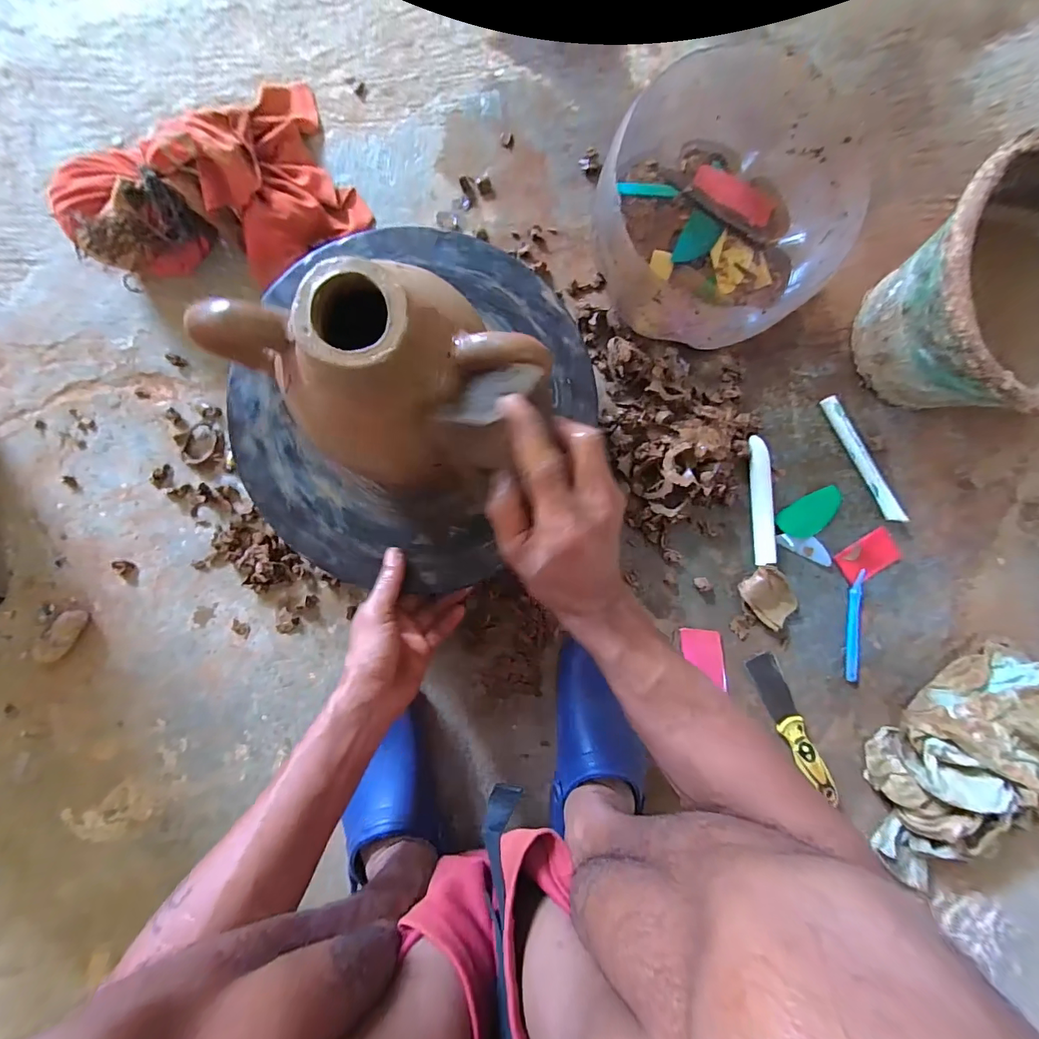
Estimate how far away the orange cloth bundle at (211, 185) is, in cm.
45.2
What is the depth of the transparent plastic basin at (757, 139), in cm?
46.7
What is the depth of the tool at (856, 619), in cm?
54.1
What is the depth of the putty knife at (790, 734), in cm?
52.6
